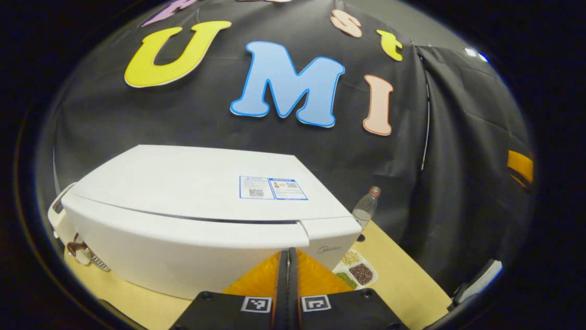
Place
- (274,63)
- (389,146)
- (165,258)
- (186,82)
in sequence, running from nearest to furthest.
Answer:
(165,258) → (186,82) → (274,63) → (389,146)

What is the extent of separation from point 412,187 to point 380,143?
1.261ft

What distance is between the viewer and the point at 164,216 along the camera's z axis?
12.3 centimetres

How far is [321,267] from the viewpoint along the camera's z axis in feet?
0.328

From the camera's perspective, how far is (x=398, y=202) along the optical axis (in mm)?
753

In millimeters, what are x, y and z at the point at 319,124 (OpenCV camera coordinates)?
(91, -158, 554)

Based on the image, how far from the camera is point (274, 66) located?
440 mm

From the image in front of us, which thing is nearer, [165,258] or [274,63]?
[165,258]

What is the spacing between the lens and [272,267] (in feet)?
0.335

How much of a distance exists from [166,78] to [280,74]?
1.159ft

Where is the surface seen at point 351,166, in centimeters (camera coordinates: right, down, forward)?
(23.5, 0.3, 64.6)

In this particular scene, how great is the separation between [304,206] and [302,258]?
8.9 centimetres

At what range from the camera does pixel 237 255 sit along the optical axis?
0.127m

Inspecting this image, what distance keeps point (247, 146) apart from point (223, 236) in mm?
406

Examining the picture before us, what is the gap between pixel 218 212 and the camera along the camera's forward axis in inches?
6.06

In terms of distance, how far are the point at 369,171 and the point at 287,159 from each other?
1.508 ft

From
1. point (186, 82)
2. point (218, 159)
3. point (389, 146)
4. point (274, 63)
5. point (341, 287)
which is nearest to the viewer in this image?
point (341, 287)

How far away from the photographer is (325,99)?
531 millimetres

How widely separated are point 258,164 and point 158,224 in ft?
0.713

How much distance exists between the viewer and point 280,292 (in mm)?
68

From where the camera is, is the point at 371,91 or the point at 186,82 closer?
the point at 186,82

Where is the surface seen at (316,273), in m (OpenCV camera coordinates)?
(0.018, 0.084, 0.092)

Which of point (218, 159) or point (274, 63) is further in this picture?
point (274, 63)
